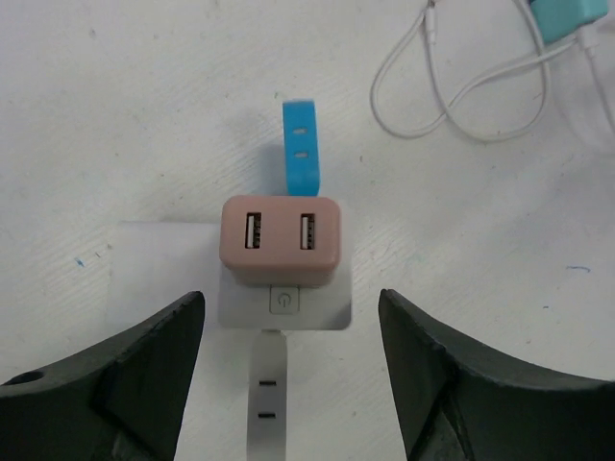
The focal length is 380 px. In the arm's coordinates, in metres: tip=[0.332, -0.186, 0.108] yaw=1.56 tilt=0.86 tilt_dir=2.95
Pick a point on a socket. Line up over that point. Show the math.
Socket: pixel (283, 305)
Where the gripper would land: (287, 290)
Offset right in the picture ≈ -0.001 m
Offset up in the picture ≈ -0.007 m
Picture right, in the arm's axes = (cos(yaw), sin(yaw)) = (cos(1.56), sin(1.56)) = (0.011, 1.000)
Picture up, in the arm's axes = (-sin(yaw), cos(yaw)) = (-1.000, 0.011)
Move = offset right × picture right + offset up × picture up = -0.001 × (0.011, 1.000) + (-0.007) × (-1.000, 0.011) = (0.007, -0.001) m
Goal = tip + move = (0.332, -0.186) + (0.007, -0.001) = (0.339, -0.187) m
Distance to move = √(0.007² + (-0.001)²) = 0.007 m
Lined up to begin with (within 0.02 m)? 0.007 < 0.02, so yes
